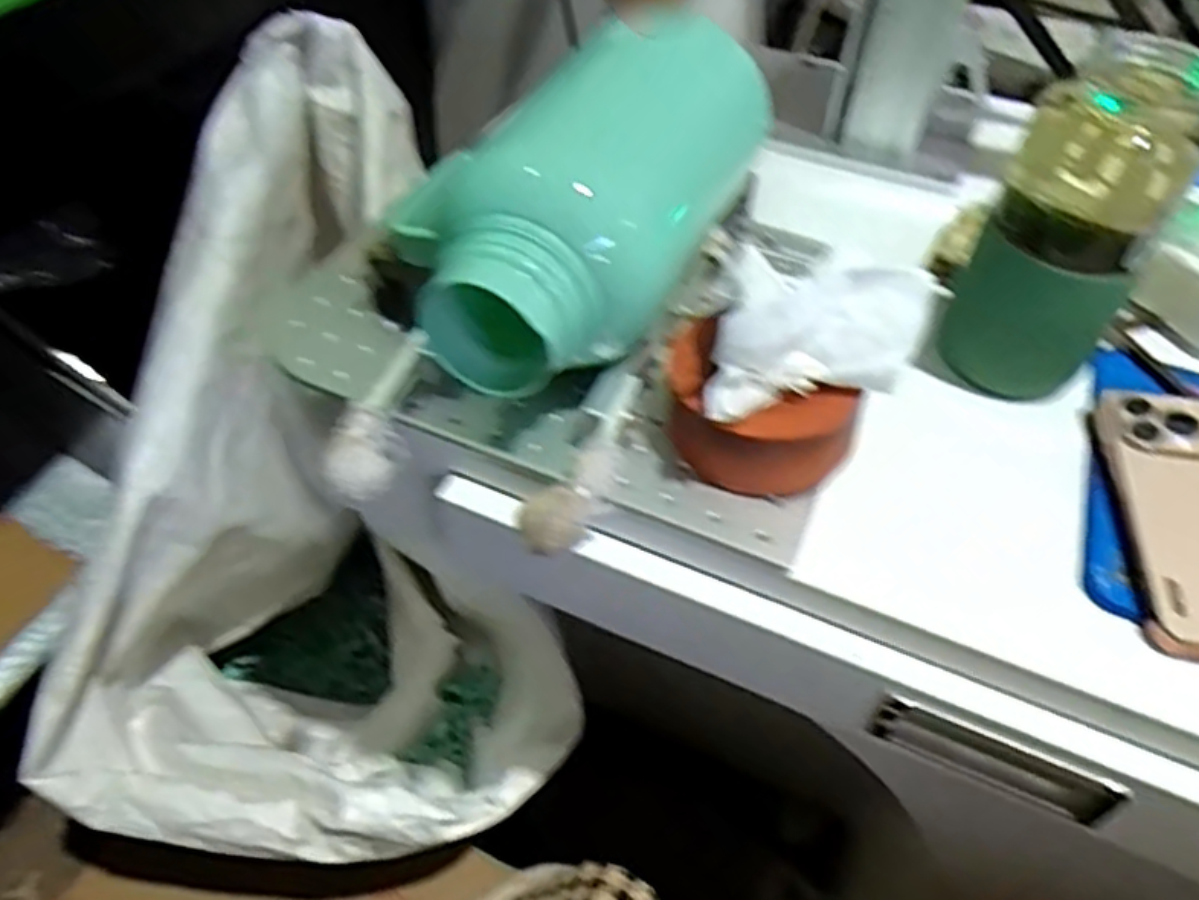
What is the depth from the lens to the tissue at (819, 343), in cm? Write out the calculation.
Edge pixels: (717, 332), (926, 332)
Actual span across the line of sight ≈ 10.0 cm
Apparent span = 926 - 717 = 209 px
Focal length ≈ 880 px
Depth = focal length * actual span / apparent span = 880 * 10.0 / 209 = 42.1 cm
